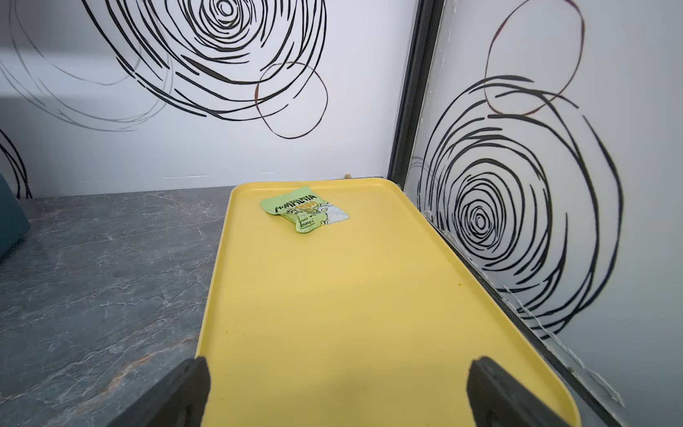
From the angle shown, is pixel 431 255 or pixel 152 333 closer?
pixel 152 333

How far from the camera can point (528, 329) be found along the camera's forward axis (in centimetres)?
31.2

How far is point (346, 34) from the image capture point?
0.446 m

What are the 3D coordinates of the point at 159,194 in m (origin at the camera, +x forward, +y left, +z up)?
(0.417, 0.280, 0.027)

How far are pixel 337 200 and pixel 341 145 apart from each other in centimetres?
13.6

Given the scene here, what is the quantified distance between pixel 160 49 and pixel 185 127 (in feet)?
0.339

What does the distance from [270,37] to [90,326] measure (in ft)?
1.329

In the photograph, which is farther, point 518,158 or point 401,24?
point 401,24

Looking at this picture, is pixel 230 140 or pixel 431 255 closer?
pixel 431 255

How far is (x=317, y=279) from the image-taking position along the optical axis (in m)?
0.290

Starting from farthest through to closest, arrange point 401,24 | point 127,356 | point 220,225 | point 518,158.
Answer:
point 401,24, point 220,225, point 518,158, point 127,356

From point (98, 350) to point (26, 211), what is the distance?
0.930 ft

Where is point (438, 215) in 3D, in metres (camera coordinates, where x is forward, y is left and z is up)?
(0.475, -0.168, -0.003)

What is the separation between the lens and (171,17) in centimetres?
37.8

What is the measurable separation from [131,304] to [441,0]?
1.785ft

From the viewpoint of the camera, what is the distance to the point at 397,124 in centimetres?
53.4

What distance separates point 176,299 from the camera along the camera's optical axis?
0.857 feet

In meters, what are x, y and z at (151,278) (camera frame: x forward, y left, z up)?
(0.280, 0.197, -0.063)

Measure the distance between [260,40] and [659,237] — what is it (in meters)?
0.498

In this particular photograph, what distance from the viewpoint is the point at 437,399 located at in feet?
0.652

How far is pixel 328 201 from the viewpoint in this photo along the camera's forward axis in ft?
1.409

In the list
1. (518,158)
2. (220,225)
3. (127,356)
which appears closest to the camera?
(127,356)

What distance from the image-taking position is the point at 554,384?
8.15 inches
